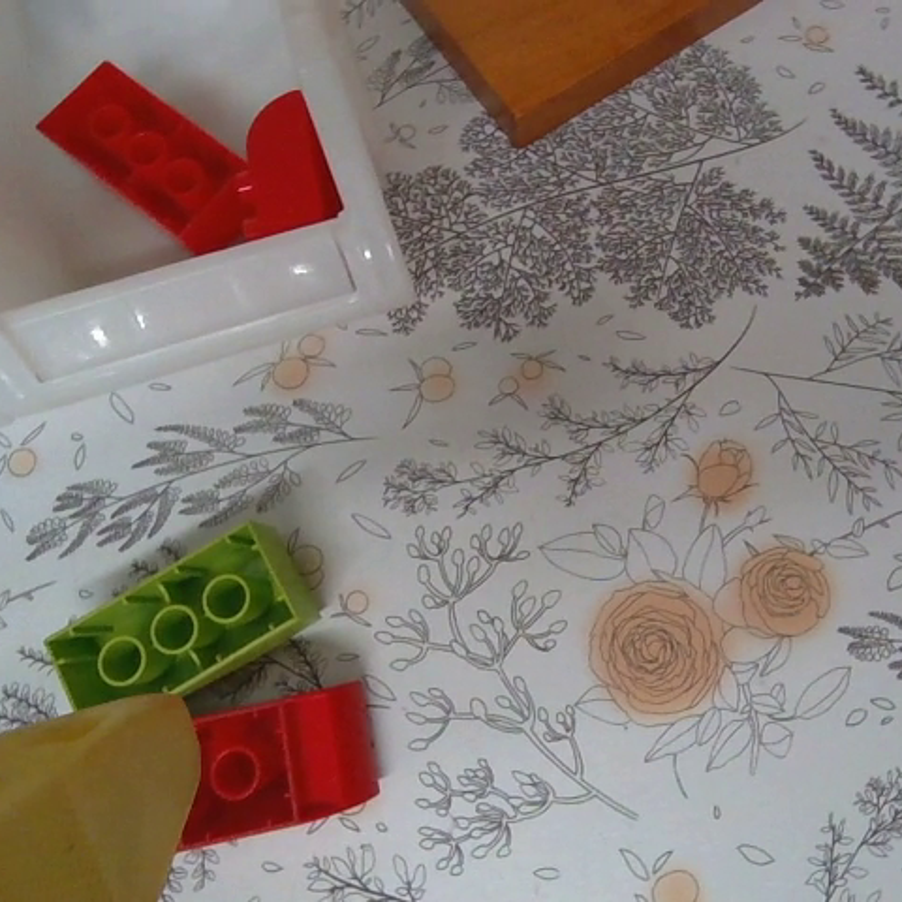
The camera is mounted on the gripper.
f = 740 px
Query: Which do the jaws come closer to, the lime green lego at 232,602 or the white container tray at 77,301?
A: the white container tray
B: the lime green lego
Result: B
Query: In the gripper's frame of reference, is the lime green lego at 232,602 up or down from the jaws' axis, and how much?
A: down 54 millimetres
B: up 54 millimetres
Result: A
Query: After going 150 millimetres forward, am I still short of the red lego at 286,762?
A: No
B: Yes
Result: A
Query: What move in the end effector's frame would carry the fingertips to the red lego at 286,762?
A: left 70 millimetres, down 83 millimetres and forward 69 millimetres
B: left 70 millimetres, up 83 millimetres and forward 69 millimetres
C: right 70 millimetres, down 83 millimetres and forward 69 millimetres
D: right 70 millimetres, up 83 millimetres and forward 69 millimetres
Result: A
